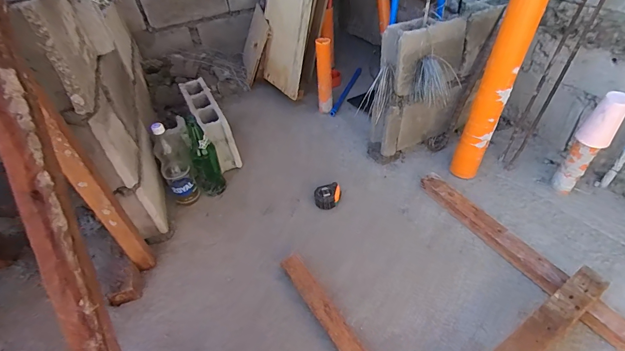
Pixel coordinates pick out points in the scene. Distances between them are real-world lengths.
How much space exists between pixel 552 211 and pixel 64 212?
1.193 meters

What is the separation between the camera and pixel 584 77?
3.340 feet

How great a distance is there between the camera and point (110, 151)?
80.5 centimetres

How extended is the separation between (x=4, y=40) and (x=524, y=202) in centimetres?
125.3

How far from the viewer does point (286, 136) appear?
4.621 ft

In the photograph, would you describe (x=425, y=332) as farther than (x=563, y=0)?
No

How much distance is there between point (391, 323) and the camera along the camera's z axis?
796mm

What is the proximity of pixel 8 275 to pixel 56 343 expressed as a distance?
0.358 meters

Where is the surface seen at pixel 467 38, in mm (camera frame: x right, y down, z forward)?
(484, -425, 1055)

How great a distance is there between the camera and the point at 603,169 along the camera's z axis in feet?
3.366

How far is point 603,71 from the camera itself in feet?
3.175

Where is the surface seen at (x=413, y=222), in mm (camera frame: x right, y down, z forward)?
(307, 142, 1016)

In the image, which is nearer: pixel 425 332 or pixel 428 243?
pixel 425 332

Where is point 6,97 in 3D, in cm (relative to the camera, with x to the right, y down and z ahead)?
(-43.5, -11.0, 50.4)

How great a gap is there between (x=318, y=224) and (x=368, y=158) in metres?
0.361

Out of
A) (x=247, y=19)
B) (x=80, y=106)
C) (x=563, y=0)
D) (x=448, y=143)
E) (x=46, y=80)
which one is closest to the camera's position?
(x=80, y=106)

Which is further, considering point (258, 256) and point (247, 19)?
point (247, 19)

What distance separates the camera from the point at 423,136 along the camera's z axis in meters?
1.237

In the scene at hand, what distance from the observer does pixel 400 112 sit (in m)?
1.111

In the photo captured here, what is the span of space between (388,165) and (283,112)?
1.867 ft

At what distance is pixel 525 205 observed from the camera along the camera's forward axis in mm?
1021

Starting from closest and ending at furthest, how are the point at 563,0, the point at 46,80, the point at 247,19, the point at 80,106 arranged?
1. the point at 80,106
2. the point at 46,80
3. the point at 563,0
4. the point at 247,19

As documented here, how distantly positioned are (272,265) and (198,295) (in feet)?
0.676
